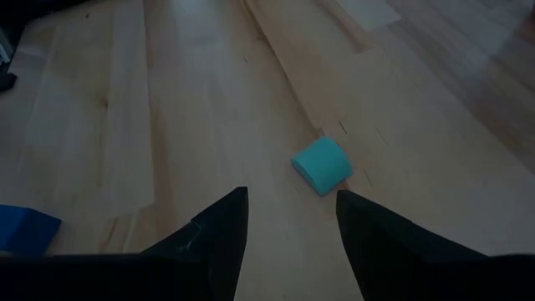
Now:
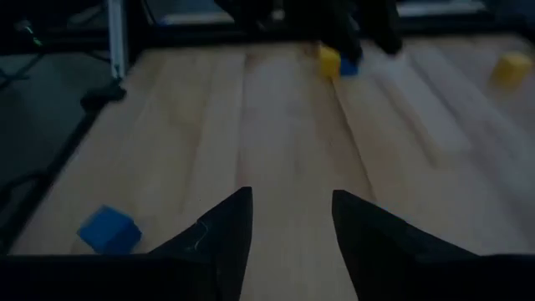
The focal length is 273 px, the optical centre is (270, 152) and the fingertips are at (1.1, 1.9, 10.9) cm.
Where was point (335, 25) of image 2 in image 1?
out of view
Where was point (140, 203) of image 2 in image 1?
[55, 191]
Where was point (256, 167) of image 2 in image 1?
[178, 120]
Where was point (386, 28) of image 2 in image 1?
out of view
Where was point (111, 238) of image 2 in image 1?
[11, 233]
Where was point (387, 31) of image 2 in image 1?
out of view
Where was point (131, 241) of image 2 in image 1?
[51, 233]
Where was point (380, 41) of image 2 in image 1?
out of view
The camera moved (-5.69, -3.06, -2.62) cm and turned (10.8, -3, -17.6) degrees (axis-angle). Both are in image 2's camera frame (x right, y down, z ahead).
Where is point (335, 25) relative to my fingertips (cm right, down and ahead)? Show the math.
Match in image 1: out of view, so can't triangulate
Depth by eye ≈ 21.5 cm
Right of the camera = (x - centre x) * depth / focal length = (335 - 270) * 21.5 / 273 = 5.1 cm
Down from the camera = (y - centre y) * depth / focal length = (25 - 152) * 21.5 / 273 = -10.0 cm
From the fingertips = (right, down, depth) - fingertips = (5.1, -10.0, 21.5) - (1.1, 1.9, 10.9) = (4.0, -11.9, 10.6) cm
Would the fingertips close on that exact spot? no
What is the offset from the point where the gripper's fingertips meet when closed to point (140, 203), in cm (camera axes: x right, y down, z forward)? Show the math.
Match in image 1: (55, 191)
Lens distortion: small
Without the rotation = (55, 191) rotated by (-10.8, 3, 17.6) degrees = (63, 177)
Parallax in x = 63 - 140 = -77 px
Pixels from centre = 63 - 270 = -207 px
Depth = (focal length * move right - pixels from centre * move ahead) / parallax = (273 * (-5.69) - (-207) * (-2.62)) / (-77) = (-1553.37 - 542.34) / (-77) = -2095.71 / (-77) = 27.2 cm
Right of the camera = (x - centre x) * depth / focal length = (140 - 270) * 27.2 / 273 = -13.0 cm
Down from the camera = (y - centre y) * depth / focal length = (203 - 152) * 27.2 / 273 = 5.1 cm
From the fingertips = (right, down, depth) - fingertips = (-13.0, 5.1, 27.2) - (1.1, 1.9, 10.9) = (-14.1, 3.2, 16.3) cm
Would the fingertips close on that exact spot? no
